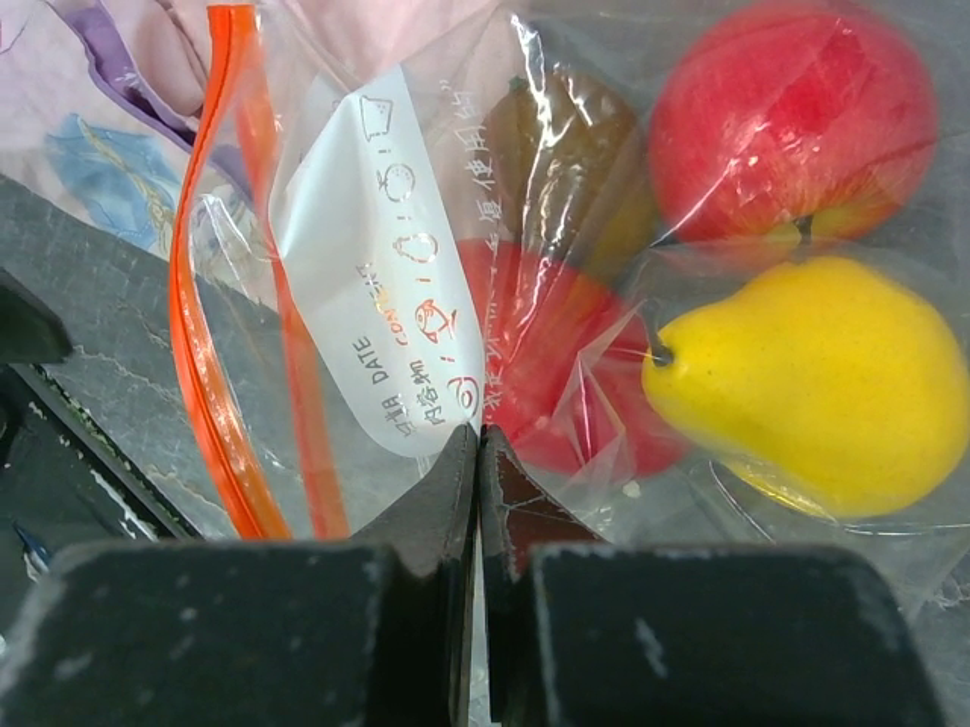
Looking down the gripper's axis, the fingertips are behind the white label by 3 cm.
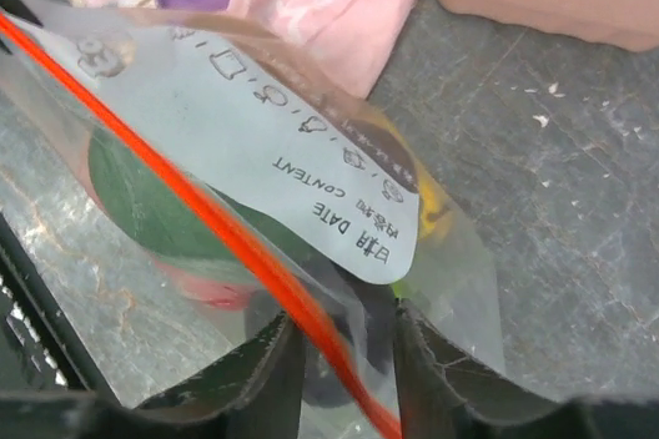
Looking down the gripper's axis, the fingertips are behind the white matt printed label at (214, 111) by 4 cm.
